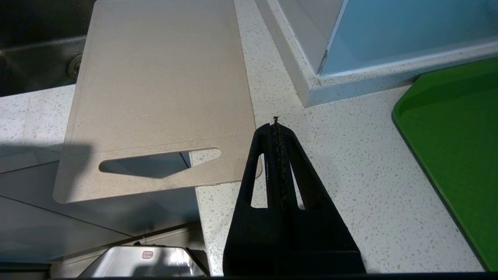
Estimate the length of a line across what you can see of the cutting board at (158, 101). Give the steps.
Real size ~ 25.3 cm
Opposite edges: (72, 101), (251, 101)
Size in pixels = 251 - 72 = 179 px
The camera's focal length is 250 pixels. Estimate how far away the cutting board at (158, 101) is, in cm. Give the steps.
Distance = focal length * real size / size in pixels = 250 * 25.3 / 179 = 35.3 cm
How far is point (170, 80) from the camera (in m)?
0.37
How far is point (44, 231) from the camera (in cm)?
66.5
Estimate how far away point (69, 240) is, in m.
0.80
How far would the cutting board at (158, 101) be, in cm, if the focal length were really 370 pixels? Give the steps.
Distance = focal length * real size / size in pixels = 370 * 25.3 / 179 = 52.3 cm
